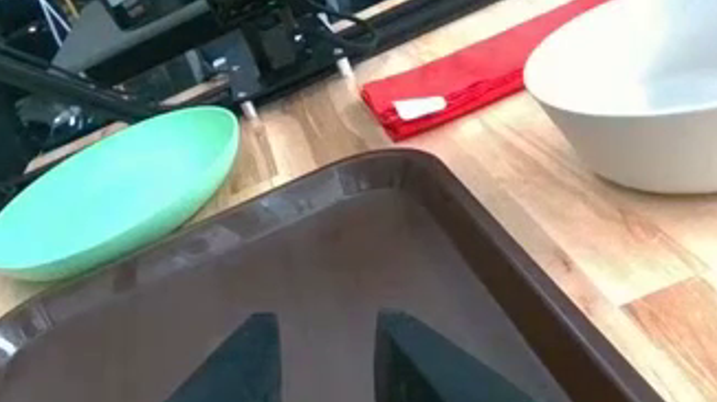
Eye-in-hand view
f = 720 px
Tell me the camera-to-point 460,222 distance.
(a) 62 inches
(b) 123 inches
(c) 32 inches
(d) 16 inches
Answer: d
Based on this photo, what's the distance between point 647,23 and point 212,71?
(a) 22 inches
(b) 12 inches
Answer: a
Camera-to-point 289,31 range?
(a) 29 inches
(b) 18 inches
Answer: a
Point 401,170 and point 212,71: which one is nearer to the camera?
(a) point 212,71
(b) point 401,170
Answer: b
